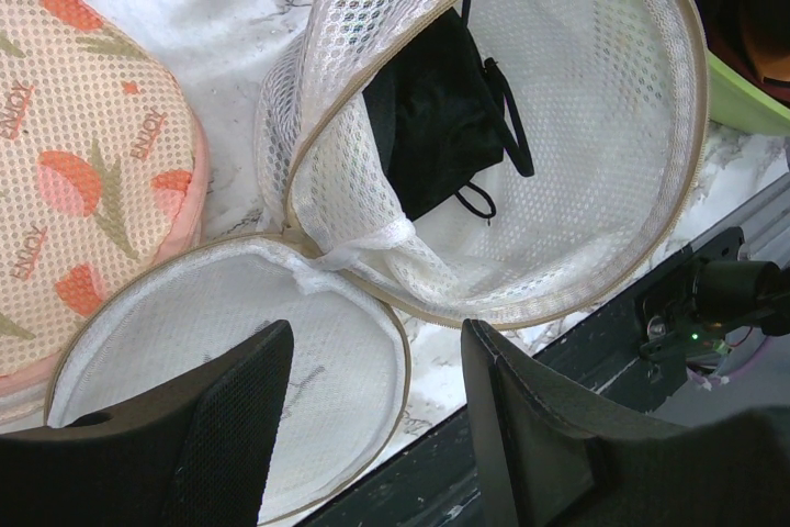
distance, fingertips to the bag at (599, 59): 15.7cm
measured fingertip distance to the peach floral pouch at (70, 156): 14.5cm
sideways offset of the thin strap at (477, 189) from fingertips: Right: 6.0cm
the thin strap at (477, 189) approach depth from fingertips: 15.6cm
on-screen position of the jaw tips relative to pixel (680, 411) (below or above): Above
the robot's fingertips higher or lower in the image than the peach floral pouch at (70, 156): Lower
